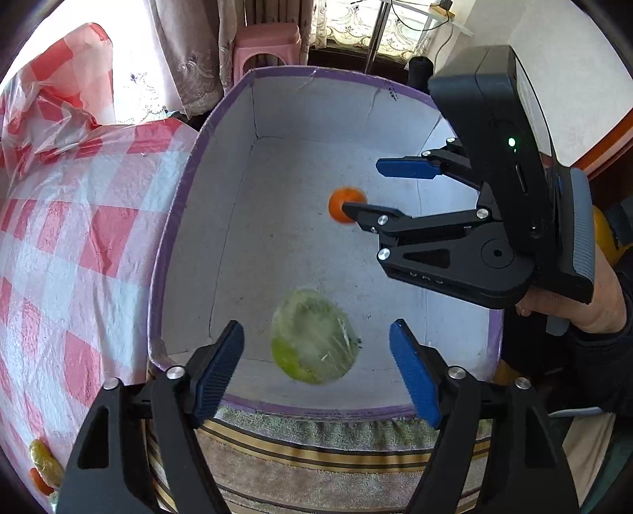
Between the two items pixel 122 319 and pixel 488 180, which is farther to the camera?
pixel 122 319

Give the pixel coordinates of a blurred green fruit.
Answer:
[314, 336]

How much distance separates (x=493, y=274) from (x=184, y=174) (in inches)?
7.99

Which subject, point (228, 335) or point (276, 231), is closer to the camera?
point (228, 335)

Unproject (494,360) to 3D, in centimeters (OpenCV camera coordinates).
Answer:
(12.9, 7.2, 13.4)

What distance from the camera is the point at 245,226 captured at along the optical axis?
269 millimetres

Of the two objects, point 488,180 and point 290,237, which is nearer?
point 488,180

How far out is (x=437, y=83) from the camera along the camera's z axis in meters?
0.051

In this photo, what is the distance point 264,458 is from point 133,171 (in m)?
0.243

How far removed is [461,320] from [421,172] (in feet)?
0.476

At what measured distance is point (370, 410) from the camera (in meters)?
0.124

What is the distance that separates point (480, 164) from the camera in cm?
6.4

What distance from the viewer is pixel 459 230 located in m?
0.114

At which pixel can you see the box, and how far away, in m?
[178, 222], 0.153 m

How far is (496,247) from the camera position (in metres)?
0.090

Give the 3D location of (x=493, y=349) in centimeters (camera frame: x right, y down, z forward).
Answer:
(13.1, 6.5, 13.9)

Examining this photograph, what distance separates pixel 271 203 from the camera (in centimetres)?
28.1

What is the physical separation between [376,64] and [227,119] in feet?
5.207

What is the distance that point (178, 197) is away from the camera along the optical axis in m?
0.152
